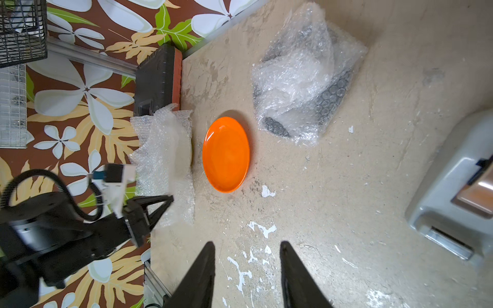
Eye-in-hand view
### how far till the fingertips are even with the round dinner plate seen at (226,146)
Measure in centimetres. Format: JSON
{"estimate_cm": 28.1}

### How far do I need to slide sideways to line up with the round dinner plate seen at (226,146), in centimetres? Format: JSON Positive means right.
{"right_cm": -4.2}

